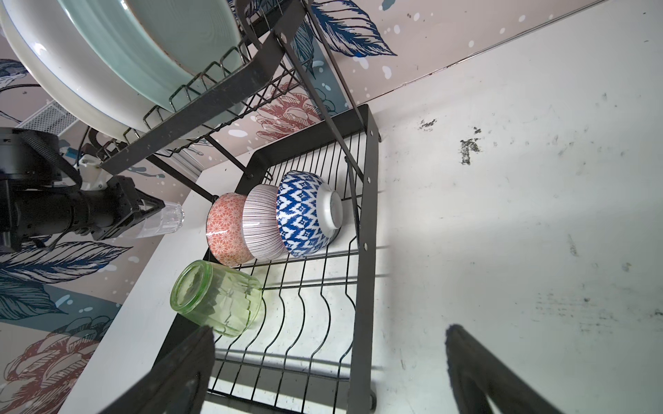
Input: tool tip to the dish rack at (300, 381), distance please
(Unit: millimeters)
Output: 217 mm.
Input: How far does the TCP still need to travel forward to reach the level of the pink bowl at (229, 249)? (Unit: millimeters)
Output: 222 mm.
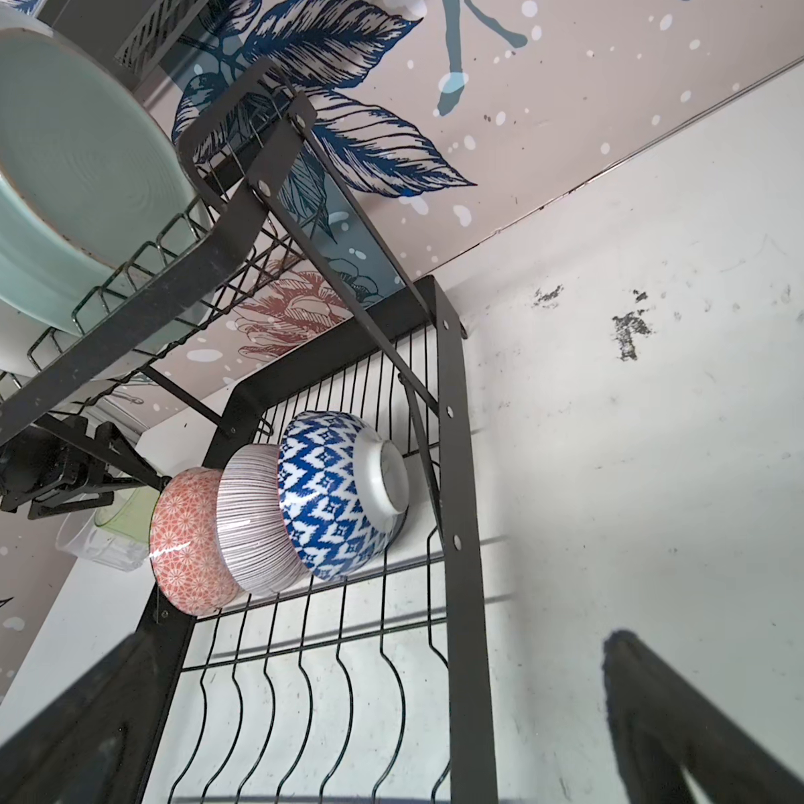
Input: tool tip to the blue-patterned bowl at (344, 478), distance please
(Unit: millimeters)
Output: 192 mm.
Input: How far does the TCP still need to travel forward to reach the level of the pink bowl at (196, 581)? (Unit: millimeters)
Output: 188 mm.
